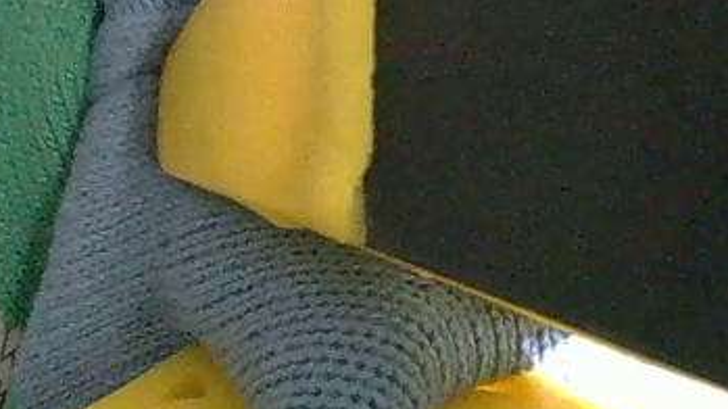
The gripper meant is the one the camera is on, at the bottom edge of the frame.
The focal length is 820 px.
1. Find how much the grey-blue sock at 247,284 is above or below the end effector axis, per the wrist camera.
Up: 2.2 centimeters.
2. How far laterally do the gripper fingers have to travel to be aligned with the grey-blue sock at 247,284?
Left: 0.8 centimeters.
